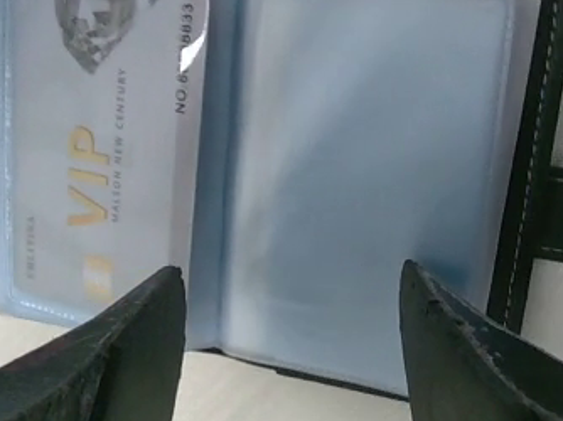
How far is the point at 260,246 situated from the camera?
167 mm

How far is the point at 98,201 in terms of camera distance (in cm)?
17.3

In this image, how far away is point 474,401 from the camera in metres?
0.090

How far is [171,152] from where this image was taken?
0.164 meters

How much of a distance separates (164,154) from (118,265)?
0.033m

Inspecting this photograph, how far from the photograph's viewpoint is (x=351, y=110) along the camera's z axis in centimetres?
15.3

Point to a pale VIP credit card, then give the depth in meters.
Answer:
(108, 160), 0.168 meters

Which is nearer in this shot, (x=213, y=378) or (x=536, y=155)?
(x=536, y=155)

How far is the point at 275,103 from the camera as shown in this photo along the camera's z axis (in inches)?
6.24

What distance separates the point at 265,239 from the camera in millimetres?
166

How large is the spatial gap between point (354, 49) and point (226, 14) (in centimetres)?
3.1

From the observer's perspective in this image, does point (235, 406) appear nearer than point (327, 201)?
No

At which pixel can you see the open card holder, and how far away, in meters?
[538,85], 0.135 meters

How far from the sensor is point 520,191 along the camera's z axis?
142 millimetres

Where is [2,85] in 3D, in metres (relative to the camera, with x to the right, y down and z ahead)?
(-0.074, -0.033, 0.176)

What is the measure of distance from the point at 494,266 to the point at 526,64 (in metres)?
0.046

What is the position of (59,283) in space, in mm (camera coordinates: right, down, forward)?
(-60, 20, 183)

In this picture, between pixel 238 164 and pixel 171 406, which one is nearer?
pixel 171 406

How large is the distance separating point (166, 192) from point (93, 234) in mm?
25
